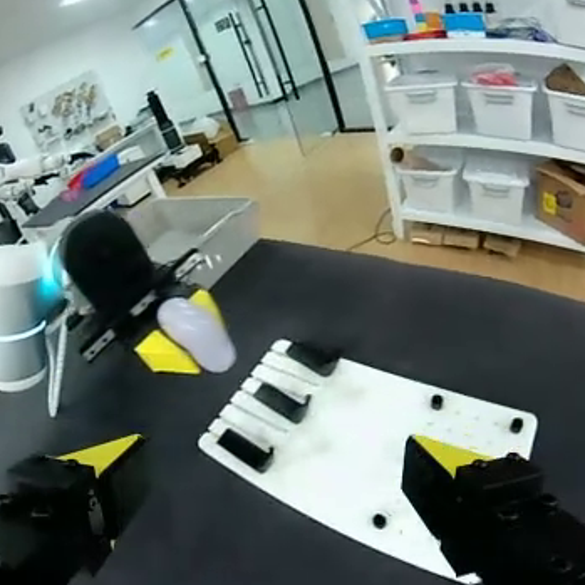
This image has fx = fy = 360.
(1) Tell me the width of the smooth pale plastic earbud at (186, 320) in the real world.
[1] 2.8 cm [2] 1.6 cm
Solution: 1
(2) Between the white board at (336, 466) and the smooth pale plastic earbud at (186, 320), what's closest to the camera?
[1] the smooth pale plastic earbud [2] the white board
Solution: 1
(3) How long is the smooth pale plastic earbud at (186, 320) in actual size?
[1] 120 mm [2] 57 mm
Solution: 2
